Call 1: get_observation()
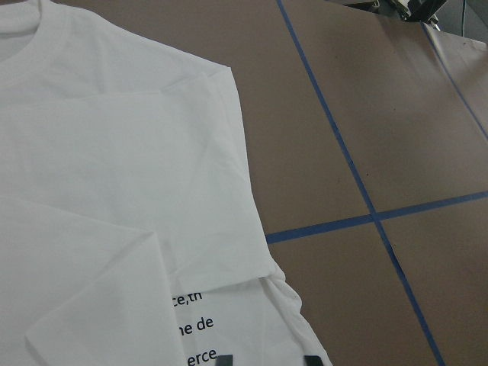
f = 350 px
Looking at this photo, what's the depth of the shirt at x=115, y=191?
about 11.7 inches
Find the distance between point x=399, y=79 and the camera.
about 24.5 inches
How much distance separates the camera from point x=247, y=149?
about 15.3 inches
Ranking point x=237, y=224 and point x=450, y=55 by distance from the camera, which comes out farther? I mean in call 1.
point x=450, y=55
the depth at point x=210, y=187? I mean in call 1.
about 13.5 inches
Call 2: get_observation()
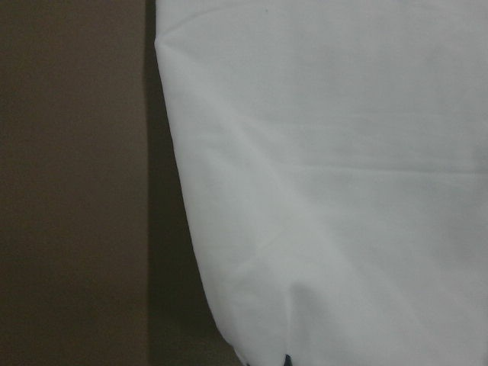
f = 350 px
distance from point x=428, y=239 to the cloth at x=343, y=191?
about 2.7 inches
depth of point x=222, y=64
about 8.3 inches
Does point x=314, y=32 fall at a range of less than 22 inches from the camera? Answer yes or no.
yes
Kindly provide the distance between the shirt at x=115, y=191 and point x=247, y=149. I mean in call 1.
about 5.9 inches
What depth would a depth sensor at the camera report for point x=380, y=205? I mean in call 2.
about 8.9 inches
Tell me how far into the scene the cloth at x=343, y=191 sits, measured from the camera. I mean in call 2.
about 8.7 inches
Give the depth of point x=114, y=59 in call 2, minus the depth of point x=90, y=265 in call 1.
-2.8 inches
